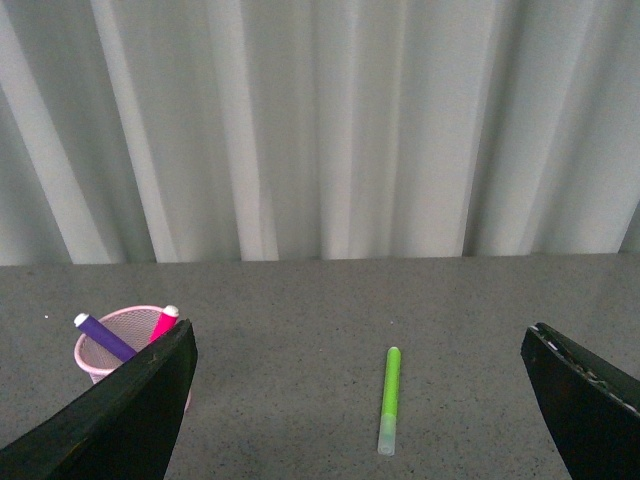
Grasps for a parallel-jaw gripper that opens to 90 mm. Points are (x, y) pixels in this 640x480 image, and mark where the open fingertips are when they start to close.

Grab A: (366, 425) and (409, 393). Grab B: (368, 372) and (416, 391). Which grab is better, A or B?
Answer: B

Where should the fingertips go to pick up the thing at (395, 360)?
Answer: [[372, 391], [407, 397]]

